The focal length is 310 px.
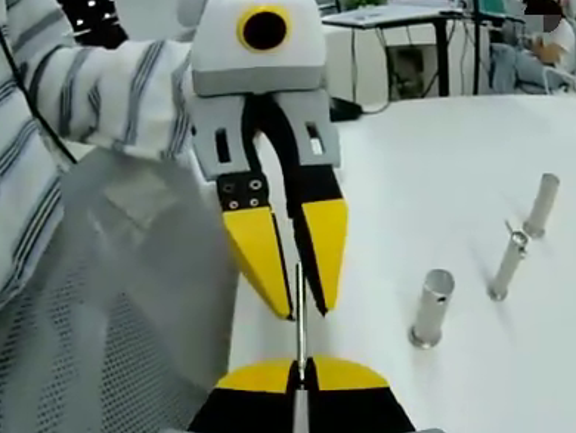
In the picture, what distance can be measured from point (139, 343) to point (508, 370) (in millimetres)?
265

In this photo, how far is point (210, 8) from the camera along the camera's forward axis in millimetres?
130

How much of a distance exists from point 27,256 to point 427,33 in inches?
85.35

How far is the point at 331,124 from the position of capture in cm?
16.6

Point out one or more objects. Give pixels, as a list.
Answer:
- thin cotter pin (300, 328)

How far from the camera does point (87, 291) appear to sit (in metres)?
0.183

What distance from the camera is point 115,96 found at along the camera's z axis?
236mm

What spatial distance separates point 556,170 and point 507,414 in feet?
1.114

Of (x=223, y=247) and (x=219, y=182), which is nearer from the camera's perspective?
(x=219, y=182)

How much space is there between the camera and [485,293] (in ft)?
0.699

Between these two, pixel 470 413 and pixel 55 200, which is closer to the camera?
pixel 470 413

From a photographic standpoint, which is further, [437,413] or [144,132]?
[144,132]

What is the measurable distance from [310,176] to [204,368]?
0.177 m

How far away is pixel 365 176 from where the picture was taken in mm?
373

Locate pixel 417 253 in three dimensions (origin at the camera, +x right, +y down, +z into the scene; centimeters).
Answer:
(11.6, 3.3, 26.3)

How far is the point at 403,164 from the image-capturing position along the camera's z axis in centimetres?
37.9

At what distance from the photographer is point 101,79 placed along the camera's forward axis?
0.232 meters

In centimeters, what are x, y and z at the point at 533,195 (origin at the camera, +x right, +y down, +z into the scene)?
(28.6, -2.5, 28.2)
